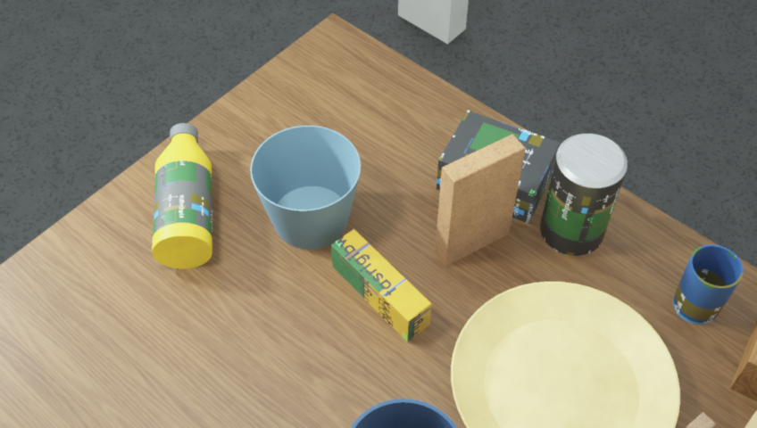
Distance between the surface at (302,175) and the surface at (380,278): 16.4 centimetres
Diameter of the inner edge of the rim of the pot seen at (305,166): 10.5 centimetres
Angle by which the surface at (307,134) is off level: 82°
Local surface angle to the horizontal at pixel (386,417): 87°
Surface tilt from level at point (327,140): 81°
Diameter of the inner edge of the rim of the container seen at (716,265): 4.4 centimetres
